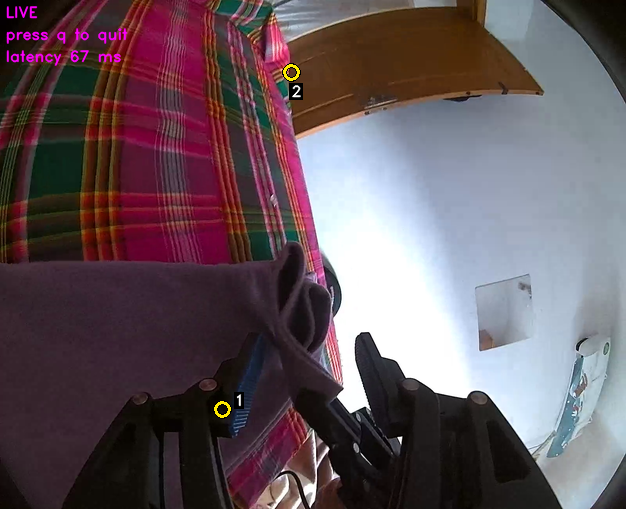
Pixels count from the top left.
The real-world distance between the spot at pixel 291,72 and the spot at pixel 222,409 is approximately 177 cm.
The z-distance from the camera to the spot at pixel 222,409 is 7 cm.
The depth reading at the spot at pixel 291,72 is 116 cm.
